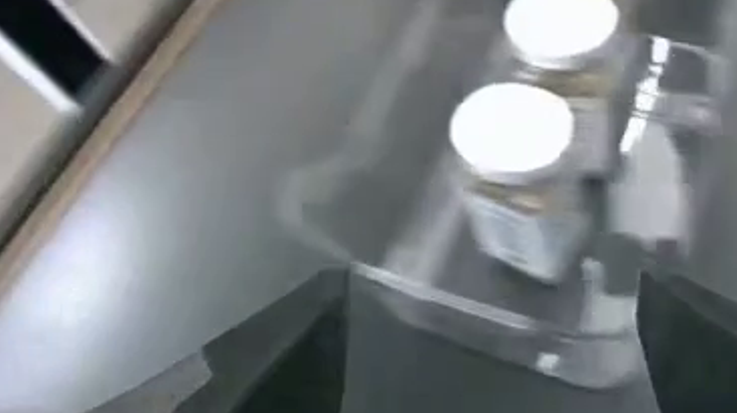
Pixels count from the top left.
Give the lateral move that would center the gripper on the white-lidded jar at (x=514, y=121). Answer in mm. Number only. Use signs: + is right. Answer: +22
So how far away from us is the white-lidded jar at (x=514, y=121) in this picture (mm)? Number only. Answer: 277
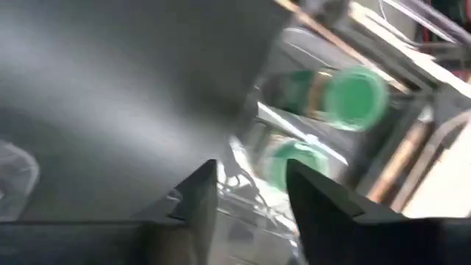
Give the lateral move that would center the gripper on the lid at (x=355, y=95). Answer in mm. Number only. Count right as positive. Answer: +73
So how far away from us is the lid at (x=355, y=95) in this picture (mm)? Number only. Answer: 164
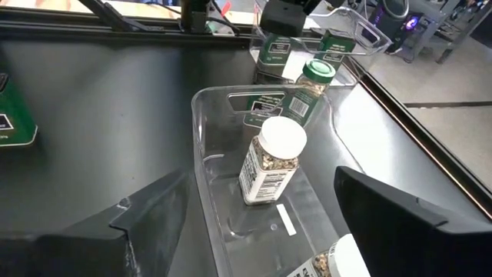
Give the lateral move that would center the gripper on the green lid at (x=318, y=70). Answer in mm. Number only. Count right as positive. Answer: +90
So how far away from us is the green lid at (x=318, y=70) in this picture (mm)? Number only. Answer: 350
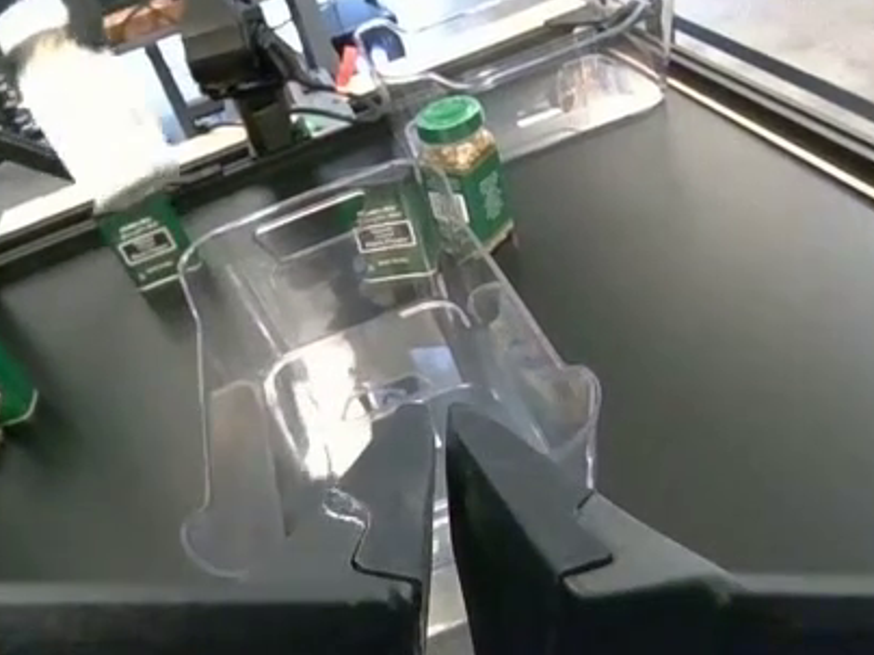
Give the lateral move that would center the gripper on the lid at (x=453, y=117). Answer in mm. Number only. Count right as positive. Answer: +28
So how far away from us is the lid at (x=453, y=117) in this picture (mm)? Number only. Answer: 395
